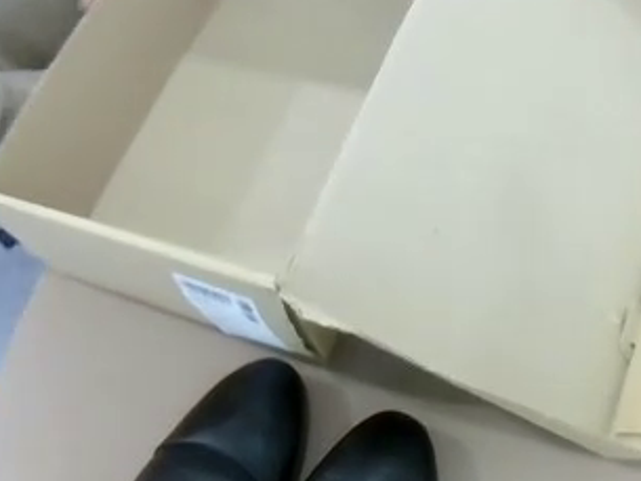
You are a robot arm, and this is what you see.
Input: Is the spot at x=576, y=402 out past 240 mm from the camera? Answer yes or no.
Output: yes
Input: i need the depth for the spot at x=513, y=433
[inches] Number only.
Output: 16.4
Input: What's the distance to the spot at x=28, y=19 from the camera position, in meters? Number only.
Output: 0.622
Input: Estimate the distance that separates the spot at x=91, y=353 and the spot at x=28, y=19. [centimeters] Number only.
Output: 31.6
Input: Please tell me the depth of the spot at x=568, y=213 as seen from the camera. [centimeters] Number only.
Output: 43.0
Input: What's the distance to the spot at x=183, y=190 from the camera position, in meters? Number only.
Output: 0.526
